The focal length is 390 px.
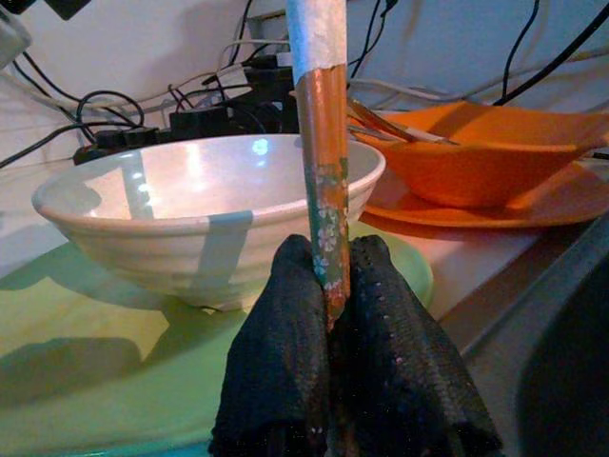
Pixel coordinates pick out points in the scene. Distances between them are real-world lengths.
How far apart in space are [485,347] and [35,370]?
0.200 meters

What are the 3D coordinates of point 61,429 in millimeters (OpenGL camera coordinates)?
(-86, -73, -137)

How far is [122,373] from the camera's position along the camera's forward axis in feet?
0.527

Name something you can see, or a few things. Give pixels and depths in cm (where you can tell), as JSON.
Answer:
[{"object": "white ribbed bowl", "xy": [191, 210]}, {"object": "chopstick", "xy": [324, 153], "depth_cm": 7.8}]

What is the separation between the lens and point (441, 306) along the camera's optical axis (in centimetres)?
19.8

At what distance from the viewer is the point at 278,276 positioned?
0.078m

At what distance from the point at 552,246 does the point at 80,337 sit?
27.7 cm

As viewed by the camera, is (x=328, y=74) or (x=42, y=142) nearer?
(x=328, y=74)

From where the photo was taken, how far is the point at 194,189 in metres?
0.258

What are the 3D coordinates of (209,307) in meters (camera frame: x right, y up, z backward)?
(-0.046, -0.041, -0.192)

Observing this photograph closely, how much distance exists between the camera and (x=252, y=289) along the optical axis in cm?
16.5

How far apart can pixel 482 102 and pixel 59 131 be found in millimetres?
574

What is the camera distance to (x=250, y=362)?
0.202ft

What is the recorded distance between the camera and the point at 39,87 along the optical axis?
57.5cm

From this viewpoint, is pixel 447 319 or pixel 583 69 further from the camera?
pixel 583 69

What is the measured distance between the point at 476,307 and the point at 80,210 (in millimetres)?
205

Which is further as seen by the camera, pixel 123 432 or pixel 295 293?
pixel 123 432

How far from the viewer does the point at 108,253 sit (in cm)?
14.1
